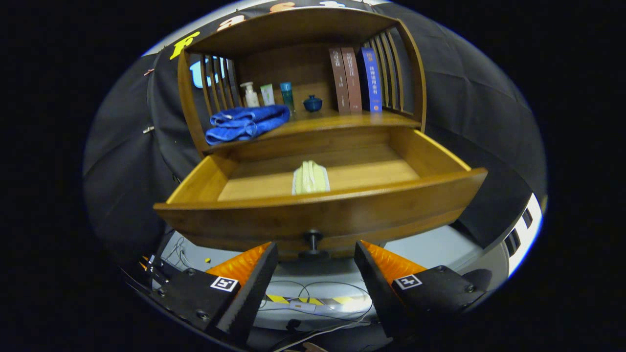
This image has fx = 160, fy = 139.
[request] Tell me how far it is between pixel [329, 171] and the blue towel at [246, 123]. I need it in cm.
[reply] Roughly 24.1cm
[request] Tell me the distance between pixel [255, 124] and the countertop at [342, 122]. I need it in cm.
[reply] Roughly 19.9cm
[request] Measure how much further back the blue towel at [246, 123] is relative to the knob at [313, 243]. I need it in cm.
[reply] Roughly 14.7cm
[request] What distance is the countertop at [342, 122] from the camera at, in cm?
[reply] Roughly 34.0cm
